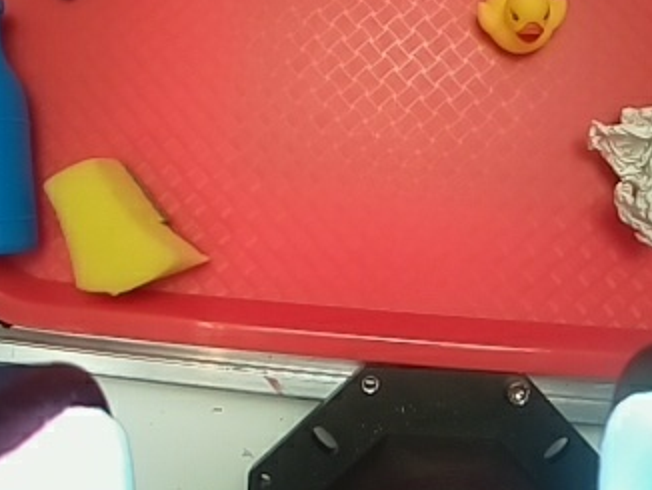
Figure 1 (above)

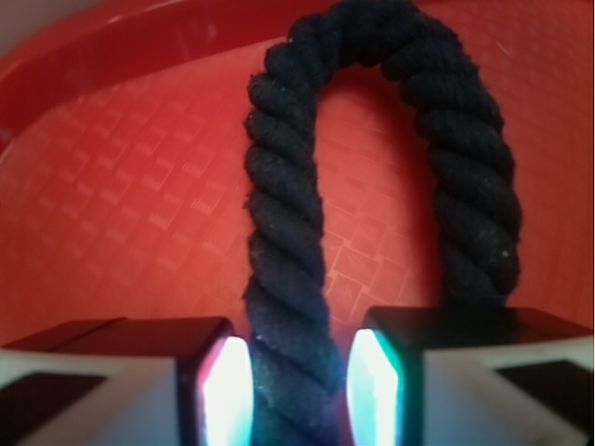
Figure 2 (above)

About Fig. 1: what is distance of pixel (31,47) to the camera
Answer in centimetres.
28.9

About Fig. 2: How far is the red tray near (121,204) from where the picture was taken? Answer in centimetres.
8.2

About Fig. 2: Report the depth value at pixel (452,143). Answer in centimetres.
7.3

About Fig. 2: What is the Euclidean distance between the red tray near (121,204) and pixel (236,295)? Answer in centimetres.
4.1

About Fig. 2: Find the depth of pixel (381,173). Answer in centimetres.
8.1

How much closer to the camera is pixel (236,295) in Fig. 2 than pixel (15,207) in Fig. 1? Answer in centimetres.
19.8

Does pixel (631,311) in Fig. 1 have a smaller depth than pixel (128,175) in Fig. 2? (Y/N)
N.

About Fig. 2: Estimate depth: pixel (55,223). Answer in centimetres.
8.1

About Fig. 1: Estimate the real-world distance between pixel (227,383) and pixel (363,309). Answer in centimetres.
6.6

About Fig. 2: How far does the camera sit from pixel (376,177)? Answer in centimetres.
8.1

